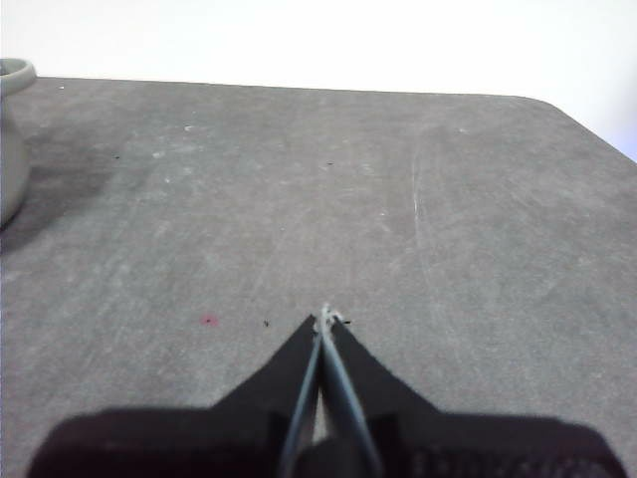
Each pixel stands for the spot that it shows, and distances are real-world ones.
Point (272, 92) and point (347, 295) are 483 millimetres apart.
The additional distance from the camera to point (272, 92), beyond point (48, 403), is 474 millimetres.
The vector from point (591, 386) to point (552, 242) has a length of 157 millimetres.
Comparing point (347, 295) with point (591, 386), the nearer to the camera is point (591, 386).
